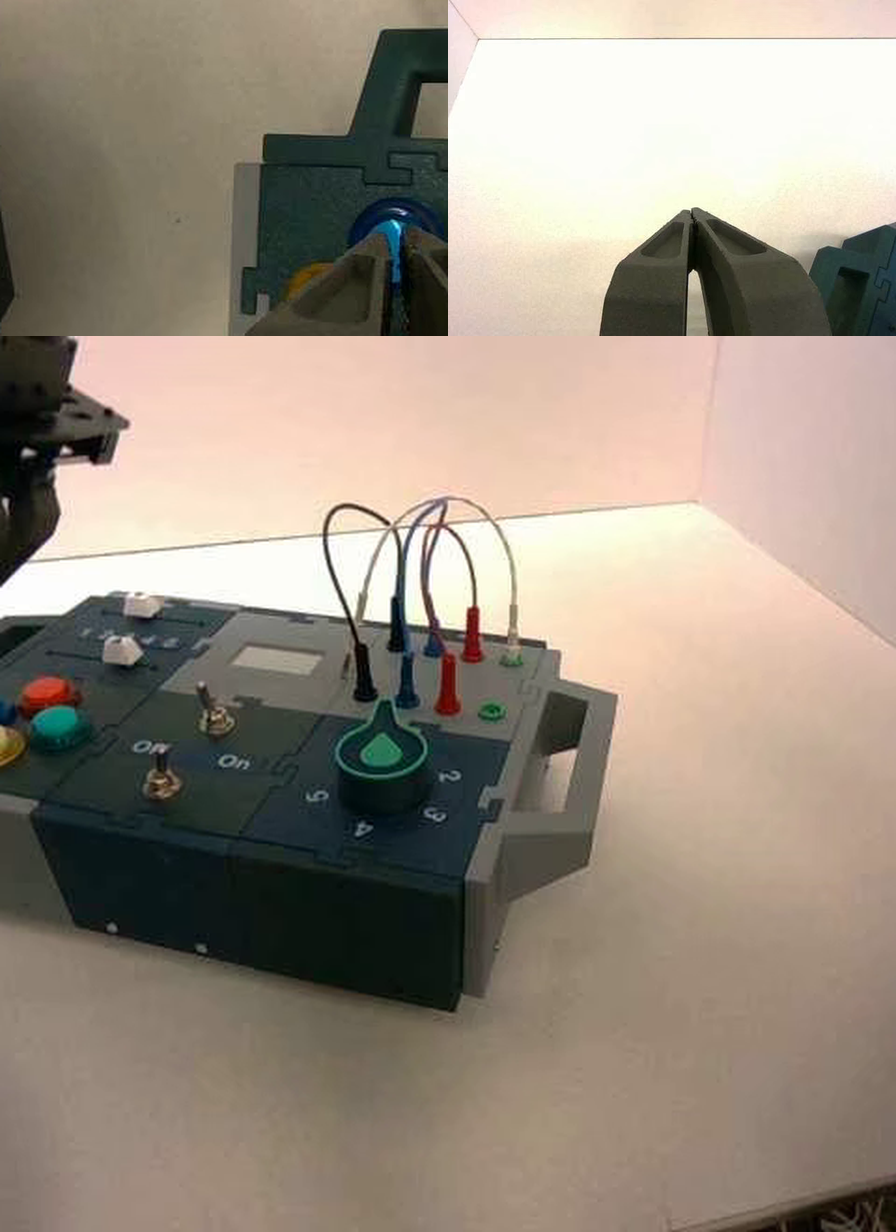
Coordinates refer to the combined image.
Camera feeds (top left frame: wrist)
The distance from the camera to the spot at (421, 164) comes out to 19 cm.
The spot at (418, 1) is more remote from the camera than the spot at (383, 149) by 8 cm.
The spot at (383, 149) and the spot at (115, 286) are 20 cm apart.
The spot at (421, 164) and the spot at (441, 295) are 10 cm apart.
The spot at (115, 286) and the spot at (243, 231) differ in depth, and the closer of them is the spot at (243, 231).
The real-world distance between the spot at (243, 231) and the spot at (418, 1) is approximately 14 cm.
